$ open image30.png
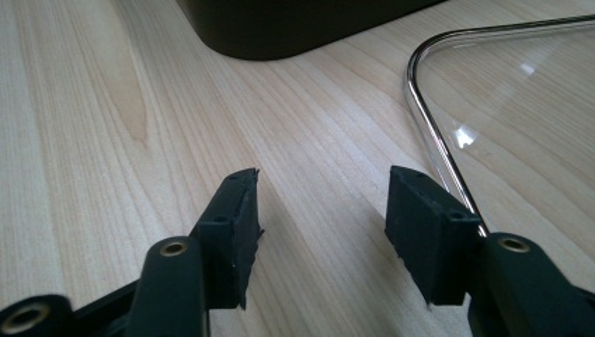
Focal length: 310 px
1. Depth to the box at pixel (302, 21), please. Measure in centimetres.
14.3 cm
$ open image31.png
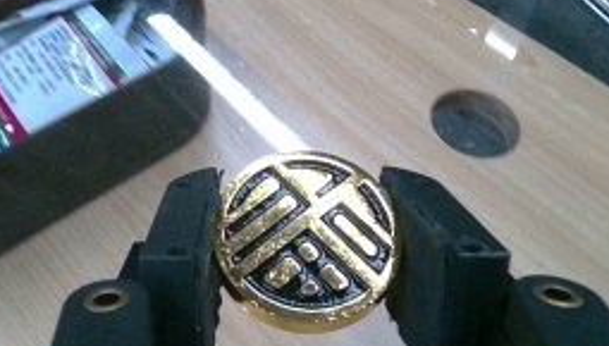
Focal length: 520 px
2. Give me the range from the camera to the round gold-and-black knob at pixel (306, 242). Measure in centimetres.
9.0 cm
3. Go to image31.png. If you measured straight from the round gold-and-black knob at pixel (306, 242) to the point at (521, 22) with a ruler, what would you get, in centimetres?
32.2 cm
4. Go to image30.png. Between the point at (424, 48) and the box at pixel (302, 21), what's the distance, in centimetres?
6.2 cm
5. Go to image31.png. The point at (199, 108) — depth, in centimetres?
27.0 cm
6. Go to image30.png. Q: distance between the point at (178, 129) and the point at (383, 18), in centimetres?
12.3 cm
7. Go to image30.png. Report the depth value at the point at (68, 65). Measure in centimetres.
15.7 cm
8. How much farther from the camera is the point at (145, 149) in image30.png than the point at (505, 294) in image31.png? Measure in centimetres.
5.2 cm
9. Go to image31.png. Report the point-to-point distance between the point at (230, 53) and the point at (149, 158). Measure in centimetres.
9.3 cm
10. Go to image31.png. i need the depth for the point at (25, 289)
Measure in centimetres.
22.3 cm
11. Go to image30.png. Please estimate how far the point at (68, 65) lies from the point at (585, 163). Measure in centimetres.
24.2 cm
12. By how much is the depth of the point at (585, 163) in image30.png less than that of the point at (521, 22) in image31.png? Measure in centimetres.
23.7 cm
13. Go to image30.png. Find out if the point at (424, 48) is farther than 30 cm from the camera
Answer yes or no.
No
